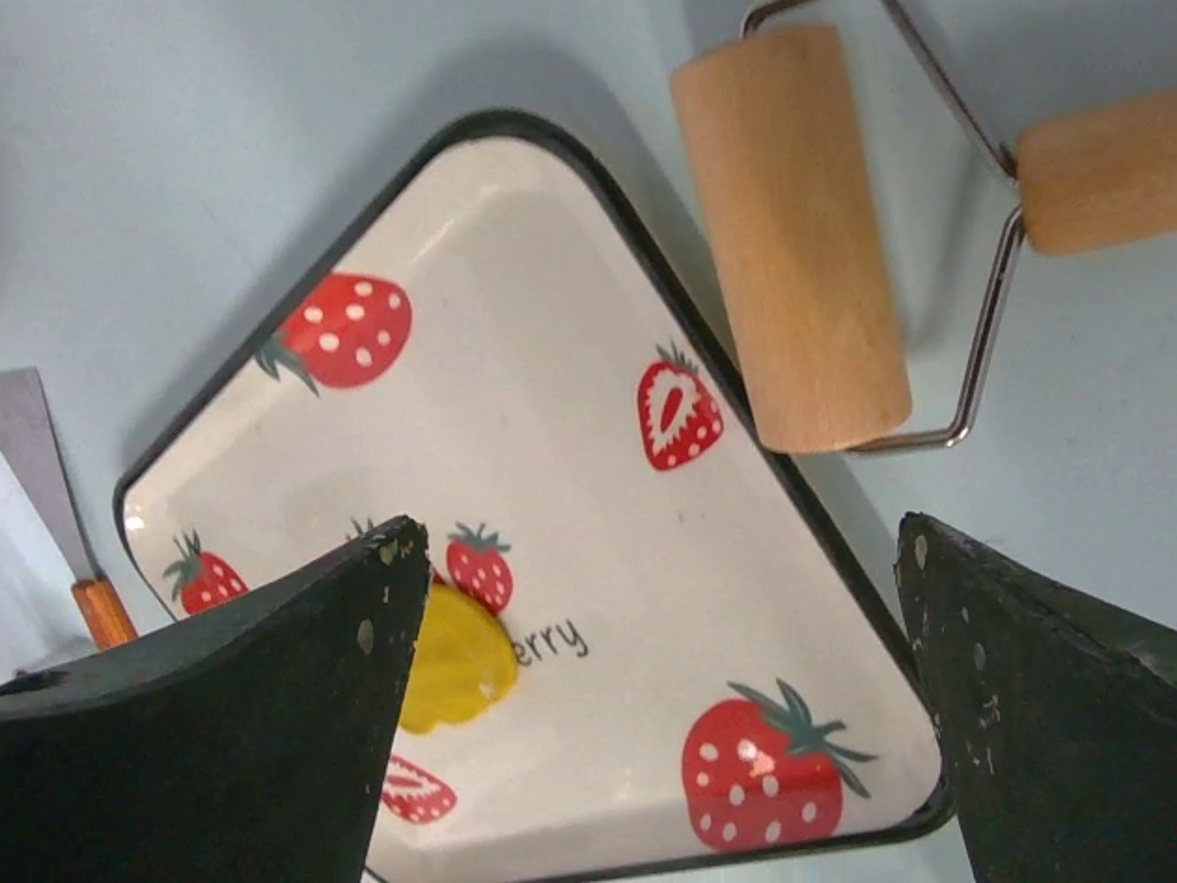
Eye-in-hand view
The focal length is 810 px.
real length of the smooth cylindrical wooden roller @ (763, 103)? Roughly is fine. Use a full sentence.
Taking its longest dimension, the smooth cylindrical wooden roller @ (763, 103) measures about 92 millimeters.
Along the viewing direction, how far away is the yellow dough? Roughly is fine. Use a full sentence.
In this image, the depth of the yellow dough is roughly 339 millimeters.
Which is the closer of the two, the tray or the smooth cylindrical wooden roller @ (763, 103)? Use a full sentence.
Out of the tray and the smooth cylindrical wooden roller @ (763, 103), closest to the camera is the smooth cylindrical wooden roller.
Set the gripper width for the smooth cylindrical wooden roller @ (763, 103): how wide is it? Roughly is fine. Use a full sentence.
In reality, the smooth cylindrical wooden roller @ (763, 103) is 37 millimeters wide.
